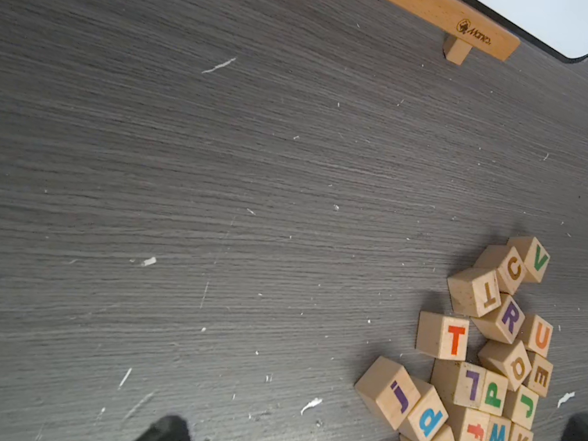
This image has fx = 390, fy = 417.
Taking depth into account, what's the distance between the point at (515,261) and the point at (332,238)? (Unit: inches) approx. 6.7 in
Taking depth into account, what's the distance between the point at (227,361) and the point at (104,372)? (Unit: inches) approx. 2.5 in
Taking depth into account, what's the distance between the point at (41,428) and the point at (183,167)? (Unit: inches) approx. 5.4 in
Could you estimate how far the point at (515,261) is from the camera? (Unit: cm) approx. 31.2 cm
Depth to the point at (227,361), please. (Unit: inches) approx. 9.7 in
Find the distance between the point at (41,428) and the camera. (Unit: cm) approx. 21.3 cm
